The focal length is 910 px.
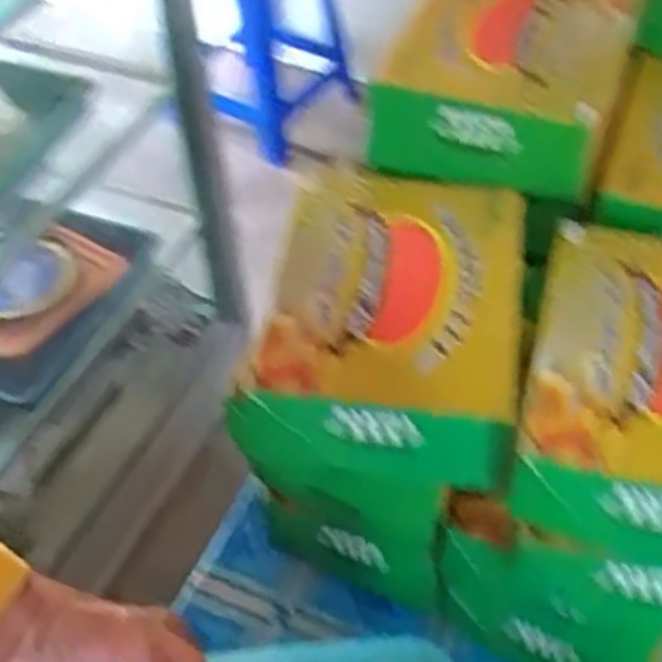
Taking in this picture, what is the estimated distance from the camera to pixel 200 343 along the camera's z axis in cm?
139.3

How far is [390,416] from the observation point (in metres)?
0.42

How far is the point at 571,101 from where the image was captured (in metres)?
0.48

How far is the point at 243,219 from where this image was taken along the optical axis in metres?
1.81

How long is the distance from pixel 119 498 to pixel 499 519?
1043 millimetres

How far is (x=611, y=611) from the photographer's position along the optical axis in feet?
1.44

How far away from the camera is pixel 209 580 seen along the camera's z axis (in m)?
0.58

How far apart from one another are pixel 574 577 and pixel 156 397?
104.9 cm

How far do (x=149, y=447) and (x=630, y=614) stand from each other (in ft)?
3.51

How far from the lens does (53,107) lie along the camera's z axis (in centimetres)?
107.2

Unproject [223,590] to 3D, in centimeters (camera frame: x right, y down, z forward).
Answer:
(-6.7, 16.4, 58.1)

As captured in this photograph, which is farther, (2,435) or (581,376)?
(2,435)

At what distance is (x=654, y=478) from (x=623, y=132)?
22.3cm

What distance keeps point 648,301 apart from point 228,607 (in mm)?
321

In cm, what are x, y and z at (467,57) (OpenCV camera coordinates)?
(7.7, -15.5, 50.8)

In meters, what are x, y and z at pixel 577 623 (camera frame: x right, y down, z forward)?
(0.128, 0.152, 0.462)

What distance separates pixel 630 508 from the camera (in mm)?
387

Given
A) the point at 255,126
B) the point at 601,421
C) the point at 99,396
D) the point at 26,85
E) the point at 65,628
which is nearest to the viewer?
the point at 601,421

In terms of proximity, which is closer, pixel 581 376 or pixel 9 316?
pixel 581 376

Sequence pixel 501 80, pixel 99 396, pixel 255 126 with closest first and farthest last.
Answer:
pixel 501 80, pixel 99 396, pixel 255 126

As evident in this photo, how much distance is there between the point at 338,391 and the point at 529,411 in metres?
0.09

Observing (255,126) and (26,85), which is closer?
(26,85)

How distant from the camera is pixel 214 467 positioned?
1.42 meters
